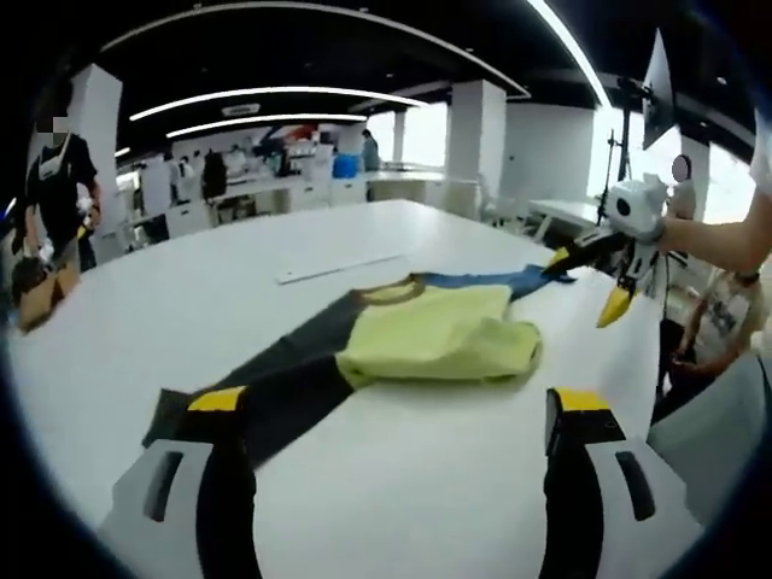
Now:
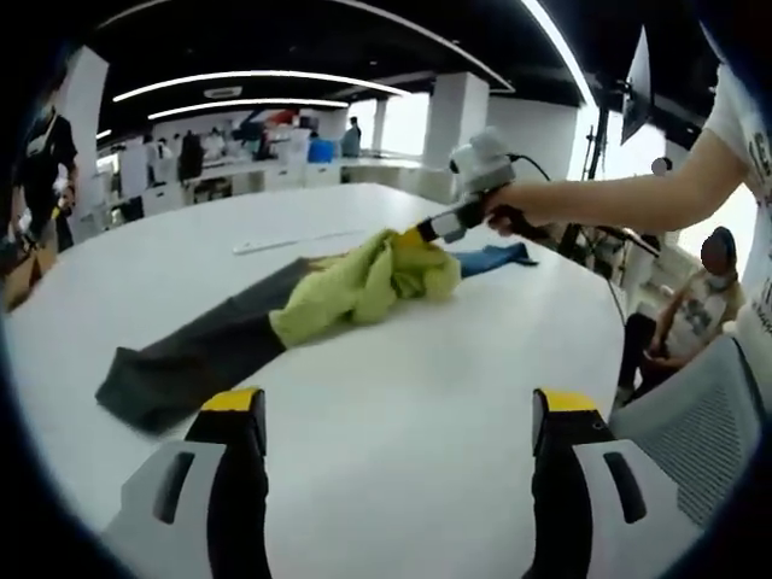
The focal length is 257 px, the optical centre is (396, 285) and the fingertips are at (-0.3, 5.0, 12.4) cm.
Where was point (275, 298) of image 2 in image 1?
[336, 337]
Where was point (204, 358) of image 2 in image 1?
[264, 404]
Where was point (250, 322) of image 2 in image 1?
[313, 364]
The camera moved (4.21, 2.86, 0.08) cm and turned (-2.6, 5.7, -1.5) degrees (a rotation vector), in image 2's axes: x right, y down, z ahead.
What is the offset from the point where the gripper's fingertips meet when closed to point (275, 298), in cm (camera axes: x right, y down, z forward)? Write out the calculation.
In image 1: (336, 337)
Lens distortion: too large to triangulate
Depth ≈ 31.0 cm
Right of the camera ≈ -15.8 cm
Down from the camera ≈ 1.7 cm
From the fingertips = (right, down, depth) - fingertips = (-15.8, 1.7, 31.0) - (-0.3, 5.0, 12.4) = (-15.5, -3.3, 18.6) cm
Would closing now pinch that exact spot? no
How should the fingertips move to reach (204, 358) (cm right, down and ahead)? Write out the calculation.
In image 1: (264, 404)
Lens distortion: too large to triangulate
Depth ≈ 19.7 cm
Right of the camera ≈ -19.3 cm
Down from the camera ≈ 7.3 cm
From the fingertips = (right, down, depth) - fingertips = (-19.3, 7.3, 19.7) - (-0.3, 5.0, 12.4) = (-19.0, 2.3, 7.3) cm
Would closing now pinch that exact spot? no
